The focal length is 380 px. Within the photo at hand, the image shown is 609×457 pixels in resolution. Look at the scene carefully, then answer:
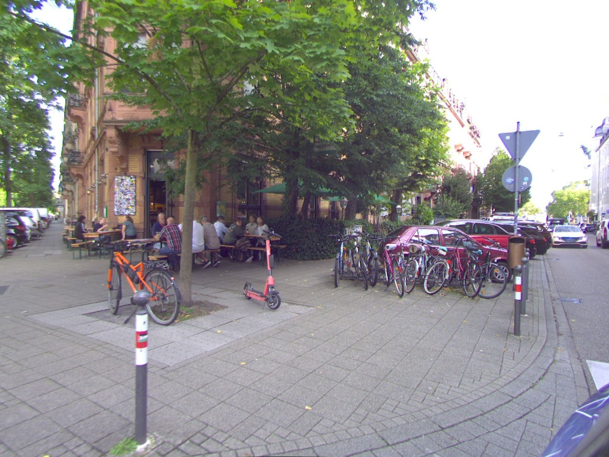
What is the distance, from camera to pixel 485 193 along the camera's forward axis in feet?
220

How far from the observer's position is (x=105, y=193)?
1455cm

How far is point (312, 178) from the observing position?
1004 centimetres

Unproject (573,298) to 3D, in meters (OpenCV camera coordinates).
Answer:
(5.67, 1.42, 8.33)

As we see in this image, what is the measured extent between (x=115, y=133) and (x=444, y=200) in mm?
32278

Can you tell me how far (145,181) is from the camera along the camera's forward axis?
542 inches

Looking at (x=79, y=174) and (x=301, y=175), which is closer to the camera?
(x=301, y=175)

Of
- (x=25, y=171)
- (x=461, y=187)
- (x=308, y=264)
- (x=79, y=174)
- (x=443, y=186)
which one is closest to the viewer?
(x=308, y=264)

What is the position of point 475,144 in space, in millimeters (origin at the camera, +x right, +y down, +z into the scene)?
(30954, -14740, 70050)

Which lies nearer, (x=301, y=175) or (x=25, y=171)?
(x=301, y=175)

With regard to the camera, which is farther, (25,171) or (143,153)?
(25,171)

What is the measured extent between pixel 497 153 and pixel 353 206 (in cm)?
5600

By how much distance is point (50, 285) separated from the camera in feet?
23.3

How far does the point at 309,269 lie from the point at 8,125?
2860 centimetres

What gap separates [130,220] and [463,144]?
51.2 m

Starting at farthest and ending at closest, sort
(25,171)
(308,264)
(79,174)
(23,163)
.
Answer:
(23,163), (25,171), (79,174), (308,264)

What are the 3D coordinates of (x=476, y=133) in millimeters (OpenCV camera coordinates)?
(29883, -15897, 67531)

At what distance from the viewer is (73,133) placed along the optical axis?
32146 millimetres

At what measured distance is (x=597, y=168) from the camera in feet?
265

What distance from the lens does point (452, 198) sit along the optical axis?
37.4m

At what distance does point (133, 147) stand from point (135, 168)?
741 millimetres

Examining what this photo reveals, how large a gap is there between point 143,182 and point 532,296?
40.7 feet

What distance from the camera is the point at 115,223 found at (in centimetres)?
1366
